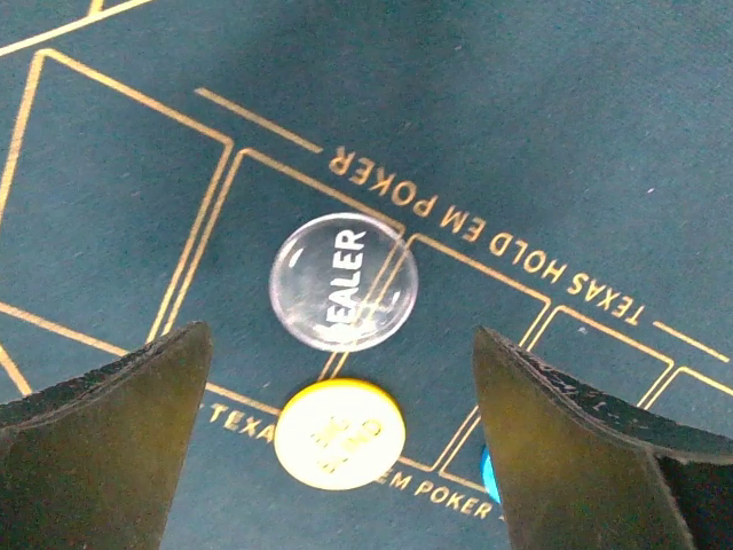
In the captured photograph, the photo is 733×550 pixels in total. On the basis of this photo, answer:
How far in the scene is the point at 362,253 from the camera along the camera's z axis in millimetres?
172

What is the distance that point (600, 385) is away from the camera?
201 millimetres

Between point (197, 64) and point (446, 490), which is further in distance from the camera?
point (446, 490)

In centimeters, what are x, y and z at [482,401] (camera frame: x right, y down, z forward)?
(3.2, 3.5, 13.6)

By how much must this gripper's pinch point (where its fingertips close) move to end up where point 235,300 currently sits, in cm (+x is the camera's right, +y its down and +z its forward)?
(-3.8, -0.9, 2.6)

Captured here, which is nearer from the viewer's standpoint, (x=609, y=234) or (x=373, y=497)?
(x=609, y=234)

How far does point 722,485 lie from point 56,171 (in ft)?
0.587

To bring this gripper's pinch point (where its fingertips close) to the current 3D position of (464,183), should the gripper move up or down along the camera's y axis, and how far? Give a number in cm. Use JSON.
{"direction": "up", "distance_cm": 4.9}

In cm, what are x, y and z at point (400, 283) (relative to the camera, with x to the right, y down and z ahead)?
(1.2, 0.3, 17.7)

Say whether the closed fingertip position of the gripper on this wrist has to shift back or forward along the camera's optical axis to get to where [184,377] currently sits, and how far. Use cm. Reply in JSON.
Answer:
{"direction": "back", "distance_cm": 2.2}

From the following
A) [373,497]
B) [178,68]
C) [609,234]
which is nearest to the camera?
[178,68]

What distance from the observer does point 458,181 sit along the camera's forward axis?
16.5 cm

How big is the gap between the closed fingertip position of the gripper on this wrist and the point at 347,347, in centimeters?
3.6

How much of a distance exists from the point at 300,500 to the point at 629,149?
7.37 inches

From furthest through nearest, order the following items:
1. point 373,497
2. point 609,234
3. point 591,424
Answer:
point 373,497, point 609,234, point 591,424

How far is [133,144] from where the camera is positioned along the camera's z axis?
153 mm

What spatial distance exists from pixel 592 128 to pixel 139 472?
162mm

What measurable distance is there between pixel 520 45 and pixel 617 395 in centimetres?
14.2

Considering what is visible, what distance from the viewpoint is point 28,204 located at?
158 millimetres

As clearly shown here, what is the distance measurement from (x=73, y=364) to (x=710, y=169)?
0.237m

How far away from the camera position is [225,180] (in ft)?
0.524

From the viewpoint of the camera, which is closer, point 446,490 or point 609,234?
point 609,234

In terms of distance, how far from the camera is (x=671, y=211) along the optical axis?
175 mm

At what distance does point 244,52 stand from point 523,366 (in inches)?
4.63

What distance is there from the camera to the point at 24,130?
15.0cm

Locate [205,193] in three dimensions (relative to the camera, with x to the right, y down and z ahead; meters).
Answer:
(-0.053, -0.027, 0.161)

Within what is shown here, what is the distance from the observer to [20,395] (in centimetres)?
18.3
